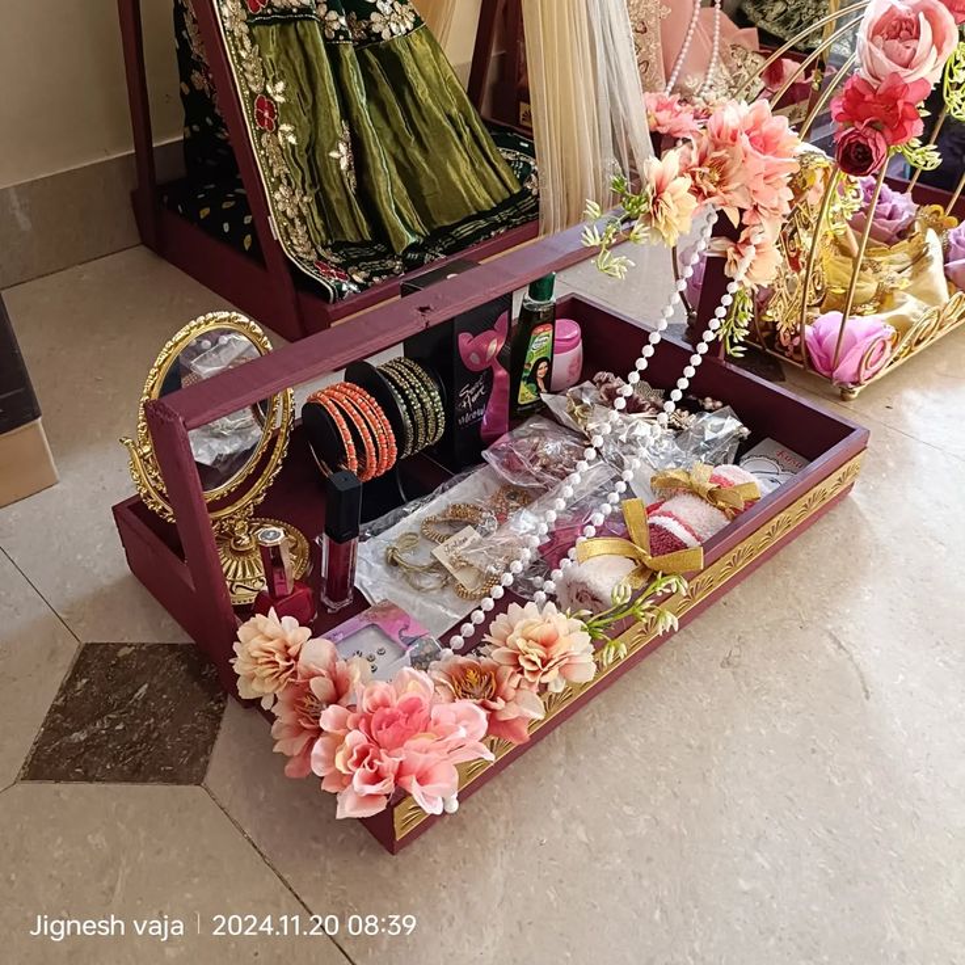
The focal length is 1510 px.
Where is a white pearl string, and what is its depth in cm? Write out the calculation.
Position in the image: (599, 439)
Edge pixels: (458, 652), (749, 247)
Apparent span = sqrt((749 - 458)^2 + (652 - 247)^2) = 499 px
Real span ≈ 36.4 cm
Distance = focal length * real span / apparent span = 1510 * 36.4 / 499 = 110.1 cm
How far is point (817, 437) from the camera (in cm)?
125.4
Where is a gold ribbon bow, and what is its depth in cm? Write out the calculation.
Position in the image: (640, 548)
Edge pixels: (578, 543), (703, 565)
Apparent span = sqrt((703 - 578)^2 + (565 - 543)^2) = 127 px
Real span ≈ 9.1 cm
Distance = focal length * real span / apparent span = 1510 * 9.1 / 127 = 108.2 cm
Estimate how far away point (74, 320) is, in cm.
152.4
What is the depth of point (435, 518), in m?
1.192
